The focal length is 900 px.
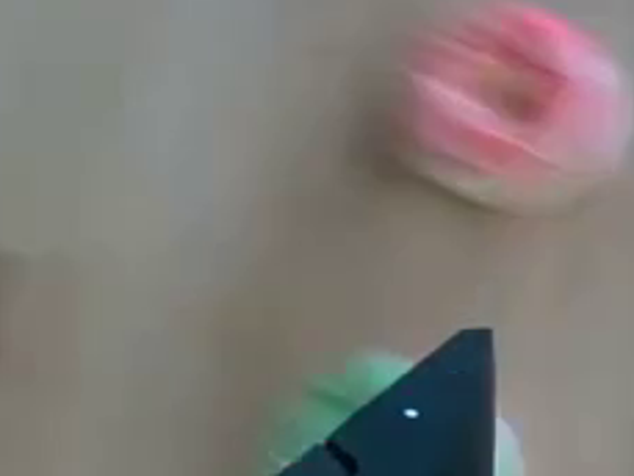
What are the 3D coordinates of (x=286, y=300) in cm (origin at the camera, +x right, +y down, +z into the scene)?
(-0.6, 1.5, 22.7)

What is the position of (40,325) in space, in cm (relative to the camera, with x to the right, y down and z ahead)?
(-6.7, 2.2, 25.0)

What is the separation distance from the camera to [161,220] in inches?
9.74

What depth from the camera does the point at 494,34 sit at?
21.2 centimetres

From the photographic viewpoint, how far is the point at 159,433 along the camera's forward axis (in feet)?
0.747

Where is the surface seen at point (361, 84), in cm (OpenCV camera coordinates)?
(1.2, -4.1, 24.0)

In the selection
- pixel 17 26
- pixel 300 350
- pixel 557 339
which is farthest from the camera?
pixel 17 26

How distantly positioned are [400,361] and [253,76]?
0.300 feet

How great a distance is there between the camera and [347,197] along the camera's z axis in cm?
23.0

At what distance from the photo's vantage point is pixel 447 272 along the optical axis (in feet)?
0.702

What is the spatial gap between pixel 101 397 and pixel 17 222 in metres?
0.057

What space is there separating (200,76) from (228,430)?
9.7 cm

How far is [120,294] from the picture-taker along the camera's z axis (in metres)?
0.244

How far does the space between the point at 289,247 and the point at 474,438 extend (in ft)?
0.489

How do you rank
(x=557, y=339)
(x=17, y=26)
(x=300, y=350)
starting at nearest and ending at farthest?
(x=557, y=339), (x=300, y=350), (x=17, y=26)

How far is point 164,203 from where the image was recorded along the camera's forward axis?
0.816ft

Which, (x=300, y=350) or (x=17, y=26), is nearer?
(x=300, y=350)

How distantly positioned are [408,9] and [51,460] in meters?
0.143

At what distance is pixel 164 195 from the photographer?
0.820 feet

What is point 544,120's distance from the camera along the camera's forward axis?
0.659 feet

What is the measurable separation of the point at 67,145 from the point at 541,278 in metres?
0.137

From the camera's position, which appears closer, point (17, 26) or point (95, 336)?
point (95, 336)
